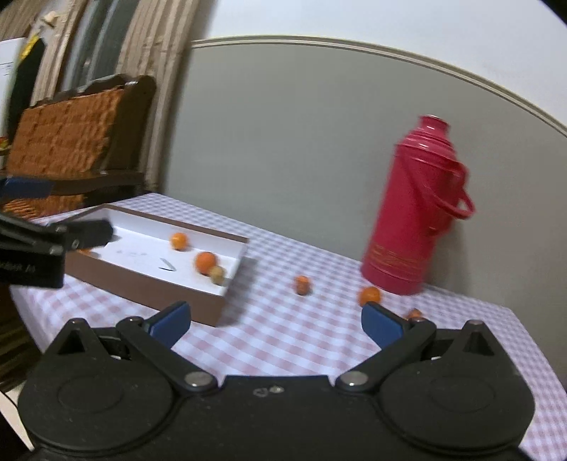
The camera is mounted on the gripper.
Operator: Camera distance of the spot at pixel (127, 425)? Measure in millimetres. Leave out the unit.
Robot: 36
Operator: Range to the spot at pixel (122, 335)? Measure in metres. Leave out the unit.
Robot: 0.073
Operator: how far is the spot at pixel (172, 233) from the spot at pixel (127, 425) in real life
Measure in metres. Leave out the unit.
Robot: 0.490
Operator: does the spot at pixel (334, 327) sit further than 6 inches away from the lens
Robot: yes
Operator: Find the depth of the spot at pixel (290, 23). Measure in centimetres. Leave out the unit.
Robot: 60.7
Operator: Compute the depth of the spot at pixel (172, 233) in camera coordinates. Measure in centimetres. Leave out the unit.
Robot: 49.1
